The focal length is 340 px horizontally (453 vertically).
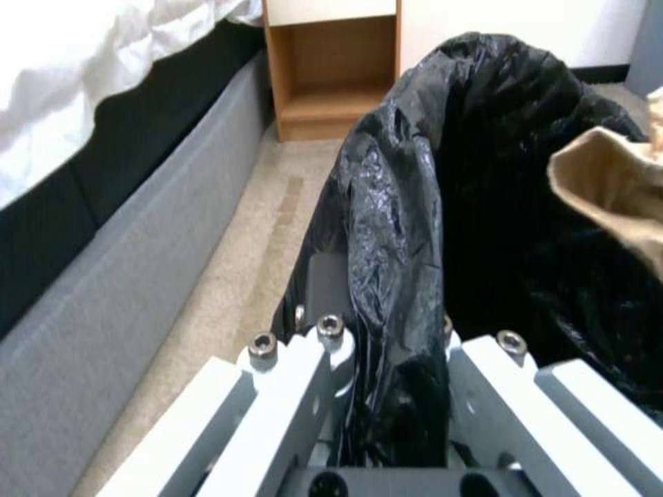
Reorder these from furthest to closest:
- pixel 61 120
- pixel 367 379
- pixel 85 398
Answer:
1. pixel 85 398
2. pixel 61 120
3. pixel 367 379

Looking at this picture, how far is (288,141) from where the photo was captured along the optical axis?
113.5 cm

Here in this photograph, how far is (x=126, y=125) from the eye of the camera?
0.545 metres

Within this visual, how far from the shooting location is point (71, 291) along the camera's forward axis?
429mm

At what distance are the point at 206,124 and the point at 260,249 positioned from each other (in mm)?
255

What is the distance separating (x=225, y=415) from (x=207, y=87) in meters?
0.847

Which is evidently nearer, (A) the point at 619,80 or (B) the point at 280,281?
(B) the point at 280,281

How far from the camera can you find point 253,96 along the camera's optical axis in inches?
41.26

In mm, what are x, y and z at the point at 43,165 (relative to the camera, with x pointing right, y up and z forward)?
(-298, 64, 343)

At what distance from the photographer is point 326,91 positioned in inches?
48.02

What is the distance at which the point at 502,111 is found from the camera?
15.9 centimetres

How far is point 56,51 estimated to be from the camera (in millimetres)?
337

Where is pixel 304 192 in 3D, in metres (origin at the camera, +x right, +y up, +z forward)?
(-0.071, 0.112, 0.905)

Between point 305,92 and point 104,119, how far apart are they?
2.735 feet

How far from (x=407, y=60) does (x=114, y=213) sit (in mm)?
1096

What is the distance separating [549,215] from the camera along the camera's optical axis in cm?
19.0

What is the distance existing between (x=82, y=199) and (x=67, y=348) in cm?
15.5

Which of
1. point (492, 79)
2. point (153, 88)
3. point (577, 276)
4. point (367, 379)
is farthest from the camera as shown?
point (153, 88)

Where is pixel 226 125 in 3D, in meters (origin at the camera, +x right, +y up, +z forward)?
(-0.263, 0.231, 0.842)

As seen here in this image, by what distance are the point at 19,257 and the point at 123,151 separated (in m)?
0.204

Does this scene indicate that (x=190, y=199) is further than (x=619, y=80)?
No

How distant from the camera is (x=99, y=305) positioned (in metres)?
0.465

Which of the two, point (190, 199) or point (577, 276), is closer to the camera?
point (577, 276)
